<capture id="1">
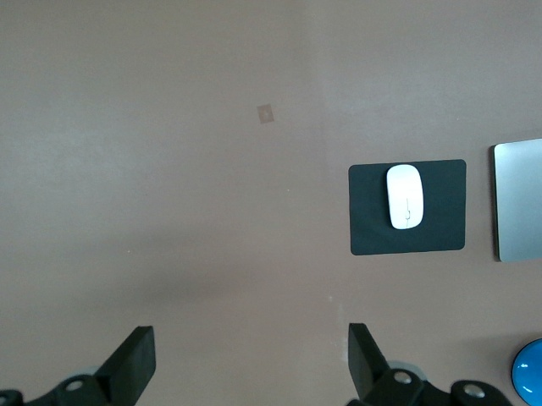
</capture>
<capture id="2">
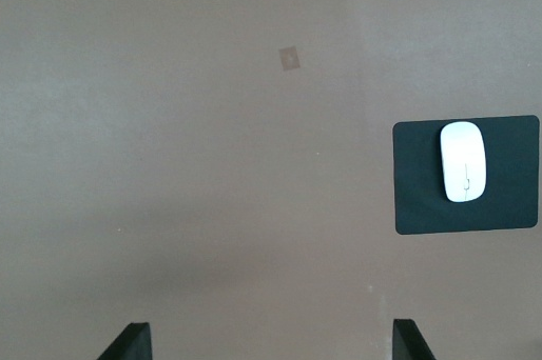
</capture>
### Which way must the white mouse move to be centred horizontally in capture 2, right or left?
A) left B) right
A

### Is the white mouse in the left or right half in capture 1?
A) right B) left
A

